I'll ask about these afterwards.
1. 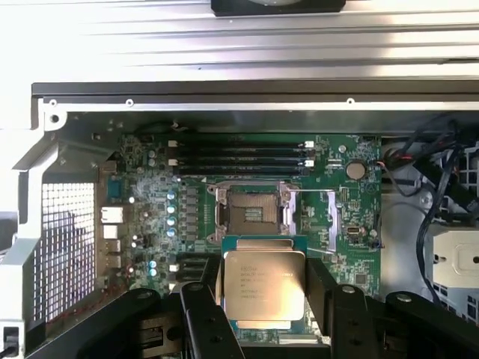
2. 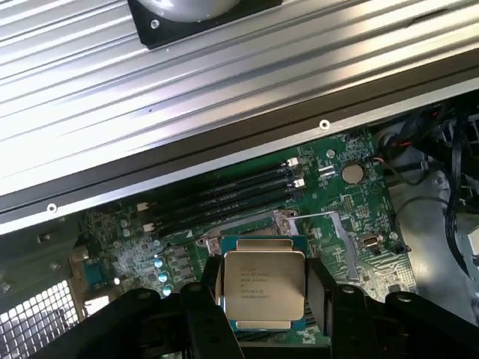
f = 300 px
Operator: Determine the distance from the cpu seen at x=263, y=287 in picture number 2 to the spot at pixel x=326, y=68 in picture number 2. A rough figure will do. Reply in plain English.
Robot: Straight line: 25 cm.
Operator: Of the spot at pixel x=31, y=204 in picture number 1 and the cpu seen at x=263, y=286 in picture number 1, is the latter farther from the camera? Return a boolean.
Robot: False
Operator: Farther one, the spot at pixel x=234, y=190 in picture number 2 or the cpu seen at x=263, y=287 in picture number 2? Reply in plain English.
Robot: It would be the spot at pixel x=234, y=190 in picture number 2.
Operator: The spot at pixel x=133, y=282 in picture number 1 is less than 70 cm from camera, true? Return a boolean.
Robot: True
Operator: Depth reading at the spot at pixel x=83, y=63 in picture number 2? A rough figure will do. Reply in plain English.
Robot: 32 cm from the camera.
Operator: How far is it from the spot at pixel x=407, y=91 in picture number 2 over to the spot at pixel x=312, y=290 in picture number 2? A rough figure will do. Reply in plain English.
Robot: About 10 cm.
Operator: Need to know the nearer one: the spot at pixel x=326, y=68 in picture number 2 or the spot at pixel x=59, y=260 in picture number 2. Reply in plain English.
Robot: The nearer one is the spot at pixel x=59, y=260 in picture number 2.
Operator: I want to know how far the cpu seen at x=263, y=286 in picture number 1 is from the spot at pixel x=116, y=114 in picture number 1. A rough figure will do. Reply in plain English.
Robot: approx 15 cm
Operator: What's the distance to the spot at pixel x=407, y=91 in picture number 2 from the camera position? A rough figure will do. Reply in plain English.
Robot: Close to 14 cm.
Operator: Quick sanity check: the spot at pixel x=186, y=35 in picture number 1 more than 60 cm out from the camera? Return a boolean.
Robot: False
